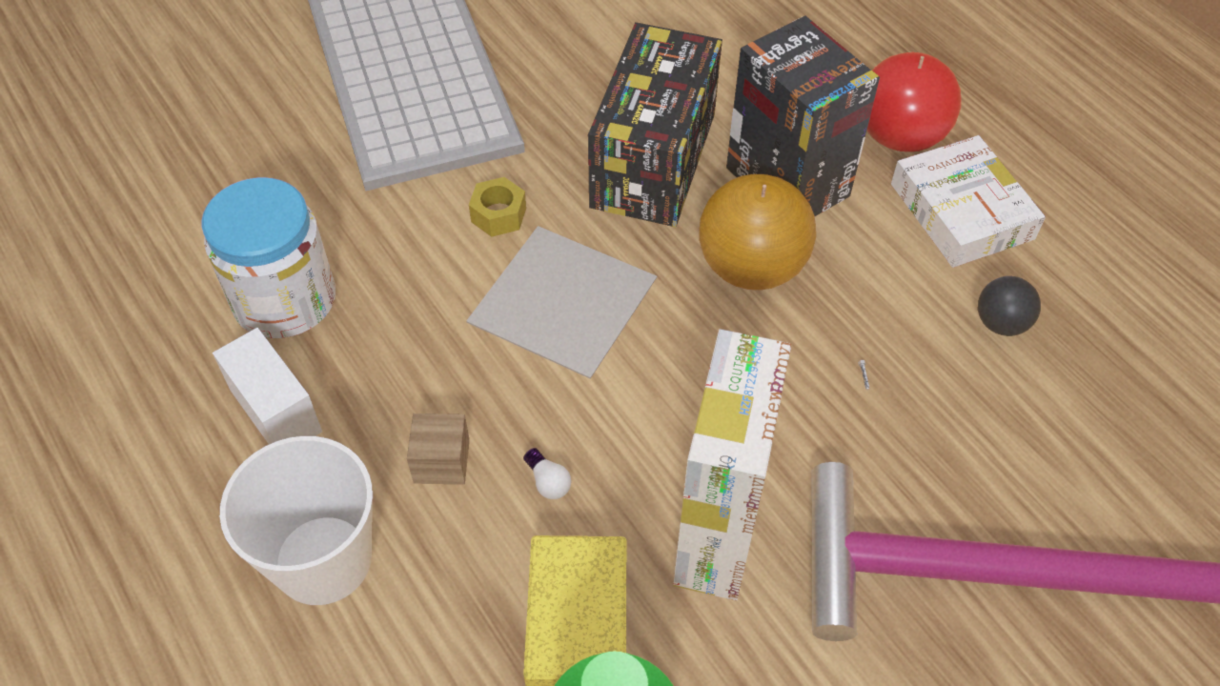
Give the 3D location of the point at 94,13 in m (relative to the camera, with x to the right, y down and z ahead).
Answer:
(-0.456, -0.291, 1.056)

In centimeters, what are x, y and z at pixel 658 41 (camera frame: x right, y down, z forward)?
(3.7, -23.2, 91.7)

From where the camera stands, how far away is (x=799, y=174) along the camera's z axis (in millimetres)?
866

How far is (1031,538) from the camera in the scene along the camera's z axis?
767 millimetres

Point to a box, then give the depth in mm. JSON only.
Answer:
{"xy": [966, 200], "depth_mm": 896}

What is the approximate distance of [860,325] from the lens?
86.4cm

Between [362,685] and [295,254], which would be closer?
[362,685]

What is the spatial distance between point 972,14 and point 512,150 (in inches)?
17.16

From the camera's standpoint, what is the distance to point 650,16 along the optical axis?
1056 millimetres

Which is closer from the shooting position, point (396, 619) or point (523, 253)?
point (396, 619)

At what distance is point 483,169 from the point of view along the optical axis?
3.119 ft

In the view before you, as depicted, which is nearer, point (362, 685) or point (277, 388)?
point (362, 685)

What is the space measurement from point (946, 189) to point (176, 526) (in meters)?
0.598

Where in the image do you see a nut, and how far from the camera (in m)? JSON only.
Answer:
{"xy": [498, 195], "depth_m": 0.922}

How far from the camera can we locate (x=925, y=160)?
36.20 inches

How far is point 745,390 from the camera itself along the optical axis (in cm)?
63.9

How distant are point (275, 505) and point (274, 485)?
0.017m

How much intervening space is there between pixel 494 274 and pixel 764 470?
0.344 metres

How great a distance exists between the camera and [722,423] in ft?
2.058
